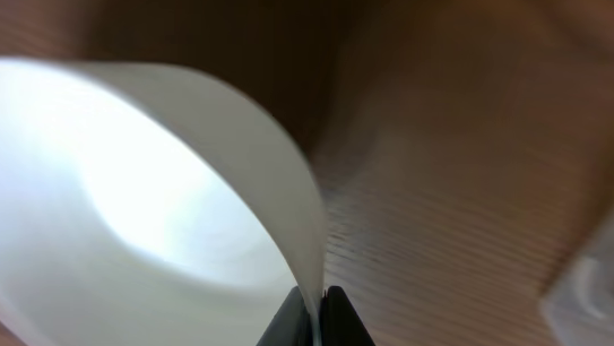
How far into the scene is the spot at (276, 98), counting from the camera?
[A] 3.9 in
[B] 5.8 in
B
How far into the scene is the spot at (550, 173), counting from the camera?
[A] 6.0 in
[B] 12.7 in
A
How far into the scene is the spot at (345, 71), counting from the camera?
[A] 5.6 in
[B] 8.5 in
A
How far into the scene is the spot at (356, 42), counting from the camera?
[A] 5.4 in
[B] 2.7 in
A
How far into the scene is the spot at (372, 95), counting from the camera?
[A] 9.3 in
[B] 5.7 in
B
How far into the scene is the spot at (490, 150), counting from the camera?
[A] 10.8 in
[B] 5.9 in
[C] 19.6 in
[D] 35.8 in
B
